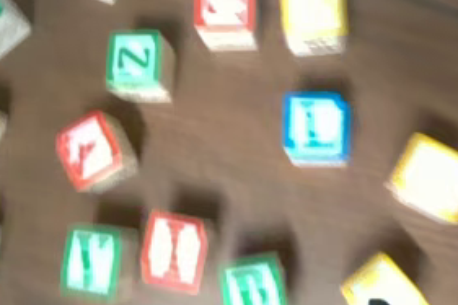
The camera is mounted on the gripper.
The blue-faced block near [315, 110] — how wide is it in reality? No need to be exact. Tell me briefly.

3 cm

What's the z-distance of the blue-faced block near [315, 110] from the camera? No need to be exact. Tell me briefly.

About 27 cm from the camera.

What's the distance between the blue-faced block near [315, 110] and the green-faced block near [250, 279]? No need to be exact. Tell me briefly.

~9 cm

